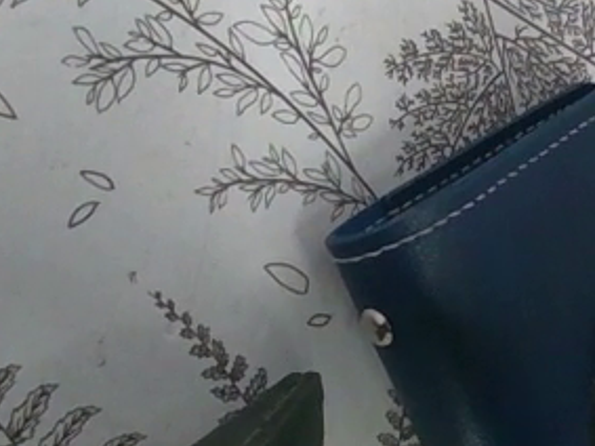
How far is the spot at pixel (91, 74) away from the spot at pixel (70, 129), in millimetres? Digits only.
9
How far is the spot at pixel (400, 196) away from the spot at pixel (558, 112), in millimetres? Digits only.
38
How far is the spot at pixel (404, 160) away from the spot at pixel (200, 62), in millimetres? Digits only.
40
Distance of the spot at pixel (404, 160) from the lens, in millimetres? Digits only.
164
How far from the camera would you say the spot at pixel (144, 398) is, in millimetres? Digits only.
141
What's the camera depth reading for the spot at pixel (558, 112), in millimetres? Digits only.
169
